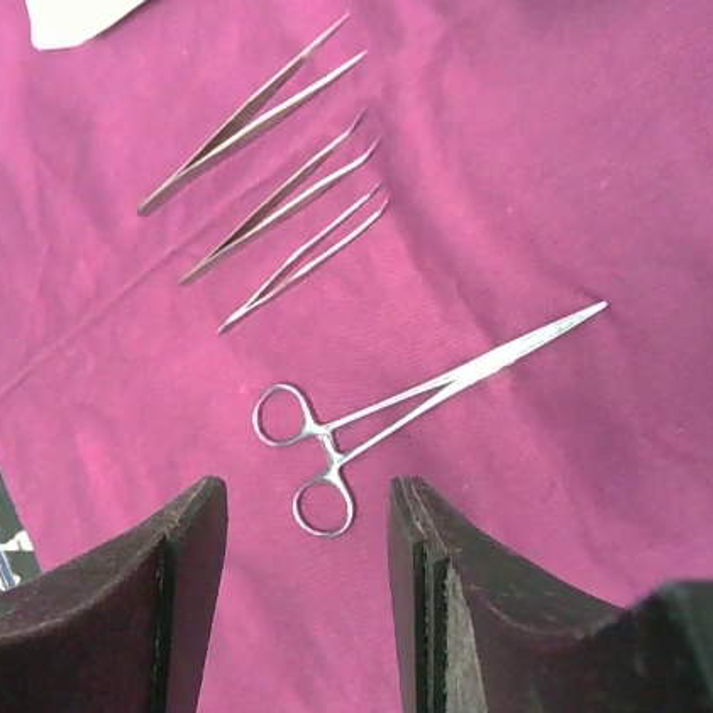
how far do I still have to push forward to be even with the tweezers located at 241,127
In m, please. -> 0.201 metres
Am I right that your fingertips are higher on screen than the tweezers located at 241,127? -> No
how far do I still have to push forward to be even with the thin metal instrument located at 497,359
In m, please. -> 0.093 metres
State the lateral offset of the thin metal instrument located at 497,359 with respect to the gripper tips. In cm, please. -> Right: 6.9 centimetres
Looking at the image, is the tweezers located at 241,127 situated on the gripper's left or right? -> Left
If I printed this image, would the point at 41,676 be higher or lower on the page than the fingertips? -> Lower
